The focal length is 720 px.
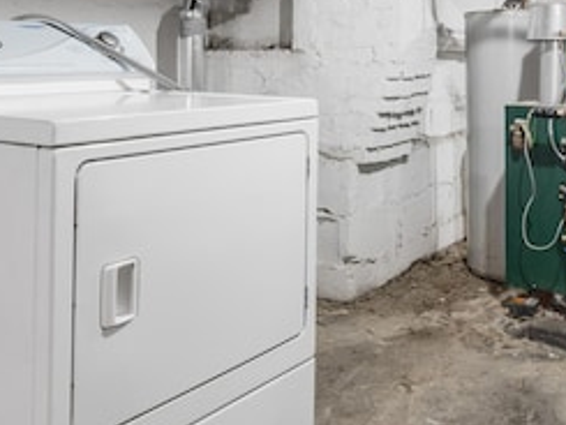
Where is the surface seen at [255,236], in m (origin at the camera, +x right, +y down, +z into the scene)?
(-0.05, 0.05, 1.75)

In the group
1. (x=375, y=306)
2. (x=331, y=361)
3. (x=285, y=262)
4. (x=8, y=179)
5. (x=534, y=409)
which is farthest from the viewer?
(x=375, y=306)

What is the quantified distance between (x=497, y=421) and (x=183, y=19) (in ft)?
6.72

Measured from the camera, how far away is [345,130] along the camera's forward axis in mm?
3241

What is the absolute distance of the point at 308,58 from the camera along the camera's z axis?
10.9 ft

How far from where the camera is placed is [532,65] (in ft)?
10.1

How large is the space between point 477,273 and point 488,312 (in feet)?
1.50

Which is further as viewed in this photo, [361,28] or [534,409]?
[361,28]

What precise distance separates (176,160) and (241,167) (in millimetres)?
182

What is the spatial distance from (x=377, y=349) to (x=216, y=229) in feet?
4.39

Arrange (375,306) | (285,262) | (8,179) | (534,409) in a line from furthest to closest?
(375,306), (534,409), (285,262), (8,179)

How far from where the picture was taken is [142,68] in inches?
82.2

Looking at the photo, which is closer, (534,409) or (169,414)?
(169,414)

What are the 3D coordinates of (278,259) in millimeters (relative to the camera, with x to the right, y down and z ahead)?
(1, 108, 1820)

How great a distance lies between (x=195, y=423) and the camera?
5.52 ft

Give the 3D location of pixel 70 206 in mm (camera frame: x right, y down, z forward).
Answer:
(-359, -20, 1398)

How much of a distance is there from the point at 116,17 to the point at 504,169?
183cm

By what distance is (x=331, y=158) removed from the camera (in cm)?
329

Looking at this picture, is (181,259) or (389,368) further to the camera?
(389,368)

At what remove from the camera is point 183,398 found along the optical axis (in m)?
1.64

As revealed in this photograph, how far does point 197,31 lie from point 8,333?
194 cm

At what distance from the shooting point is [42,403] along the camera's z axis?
1.44 metres

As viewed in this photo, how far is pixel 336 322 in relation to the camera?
3101mm
